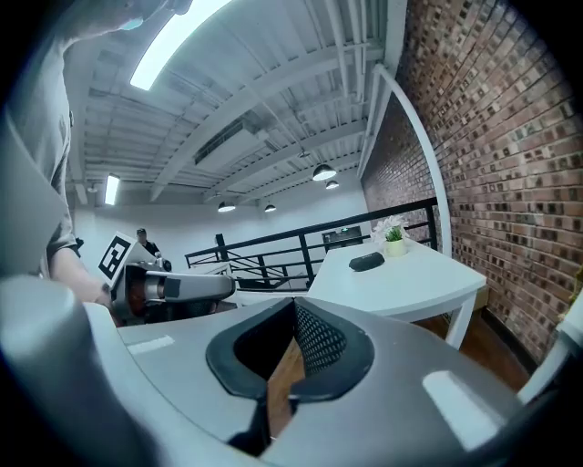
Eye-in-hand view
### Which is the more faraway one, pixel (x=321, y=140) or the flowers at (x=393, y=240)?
pixel (x=321, y=140)

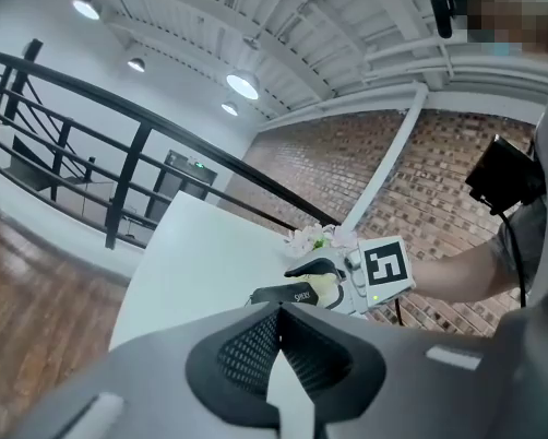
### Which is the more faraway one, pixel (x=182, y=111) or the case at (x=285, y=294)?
pixel (x=182, y=111)

